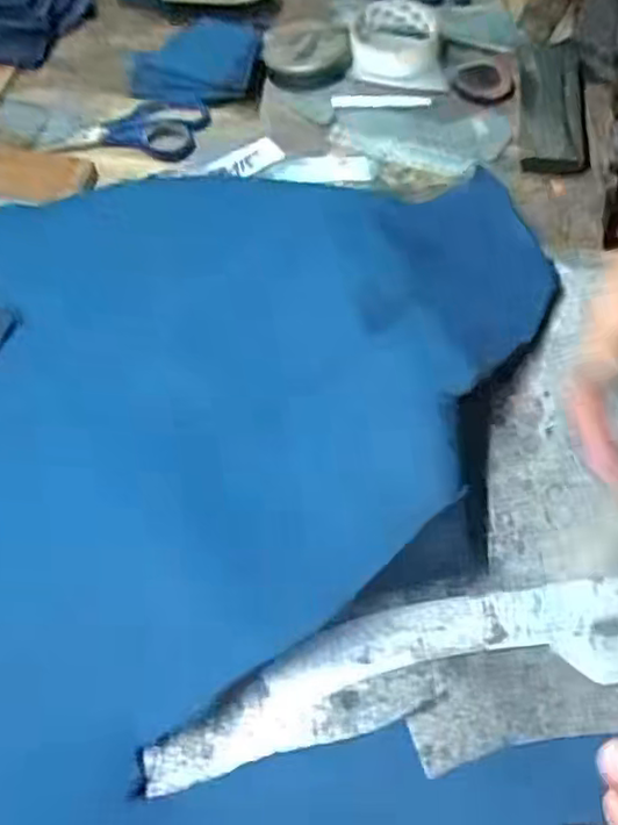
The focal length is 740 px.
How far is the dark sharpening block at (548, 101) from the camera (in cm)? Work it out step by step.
Edge pixels: (547, 43), (554, 175)
Real size parallel to the image plane ≈ 11.6 cm
Size in pixels = √((554 - 547)² + (175 - 43)²) = 132 px
Distance = focal length × real size / size in pixels = 740 × 11.6 / 132 = 65.0 cm
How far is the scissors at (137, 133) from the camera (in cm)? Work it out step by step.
Edge pixels: (46, 148), (210, 115)
Real size parallel to the image plane ≈ 14.9 cm
Size in pixels = √((210 - 46)² + (148 - 115)²) = 167 px
Distance = focal length × real size / size in pixels = 740 × 14.9 / 167 = 66.0 cm
